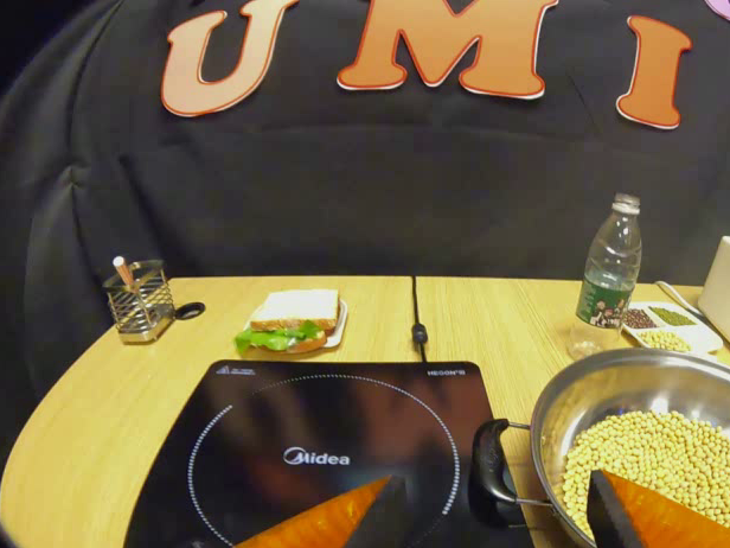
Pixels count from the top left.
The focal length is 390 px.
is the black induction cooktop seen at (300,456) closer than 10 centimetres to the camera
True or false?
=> false
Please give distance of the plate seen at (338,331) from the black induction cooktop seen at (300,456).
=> Around 25.4 centimetres, point to point.
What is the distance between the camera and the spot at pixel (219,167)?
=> Its depth is about 73.7 centimetres.
